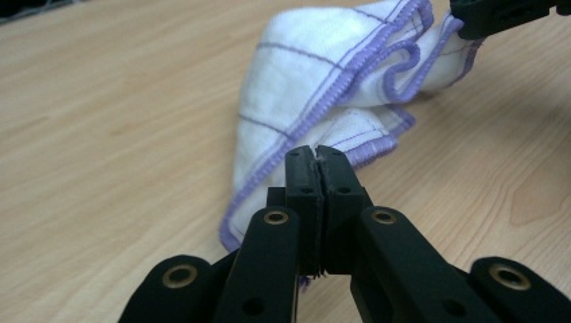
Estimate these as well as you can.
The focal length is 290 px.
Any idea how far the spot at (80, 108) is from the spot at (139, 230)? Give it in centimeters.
Approximately 13.7 centimeters.
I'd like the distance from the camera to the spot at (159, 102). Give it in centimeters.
Approximately 24.1 centimeters.
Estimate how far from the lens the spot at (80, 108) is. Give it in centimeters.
Approximately 24.0 centimeters.
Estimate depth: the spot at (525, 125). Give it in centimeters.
Approximately 21.4 centimeters.
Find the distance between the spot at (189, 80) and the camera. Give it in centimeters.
Approximately 25.9 centimeters.
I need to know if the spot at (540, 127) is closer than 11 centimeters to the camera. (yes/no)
No.
